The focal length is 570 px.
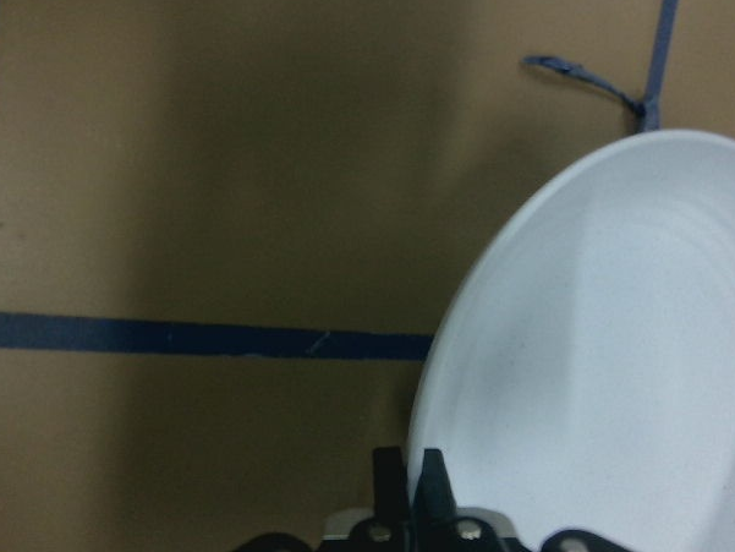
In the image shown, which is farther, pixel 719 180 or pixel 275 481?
pixel 719 180

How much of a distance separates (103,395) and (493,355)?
0.133 meters

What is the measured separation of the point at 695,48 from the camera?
253mm

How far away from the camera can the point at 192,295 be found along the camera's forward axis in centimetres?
17.2

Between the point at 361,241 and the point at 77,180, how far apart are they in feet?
0.288

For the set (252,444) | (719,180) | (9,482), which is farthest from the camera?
(719,180)

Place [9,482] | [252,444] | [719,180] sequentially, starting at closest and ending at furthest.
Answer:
[9,482] → [252,444] → [719,180]

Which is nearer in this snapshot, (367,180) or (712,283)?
(367,180)

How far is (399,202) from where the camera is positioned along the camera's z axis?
19.7 centimetres

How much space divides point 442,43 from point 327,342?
0.363 ft

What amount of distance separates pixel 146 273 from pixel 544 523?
17.4cm

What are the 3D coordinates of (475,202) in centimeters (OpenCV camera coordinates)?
(4.0, -2.7, 21.0)

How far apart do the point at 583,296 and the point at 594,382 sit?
0.035 meters

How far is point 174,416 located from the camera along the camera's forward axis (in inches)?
6.89

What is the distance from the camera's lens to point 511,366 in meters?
0.214

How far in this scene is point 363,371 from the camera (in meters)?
0.200

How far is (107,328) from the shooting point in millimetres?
163

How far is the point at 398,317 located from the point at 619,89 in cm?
13.5

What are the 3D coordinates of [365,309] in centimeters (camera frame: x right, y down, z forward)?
(-0.1, 1.2, 19.7)

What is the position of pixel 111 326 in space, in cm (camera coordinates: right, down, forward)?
(-7.4, 1.5, 16.3)

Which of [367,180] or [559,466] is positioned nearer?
[367,180]

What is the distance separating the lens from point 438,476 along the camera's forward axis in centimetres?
14.0

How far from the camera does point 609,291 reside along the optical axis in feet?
0.740
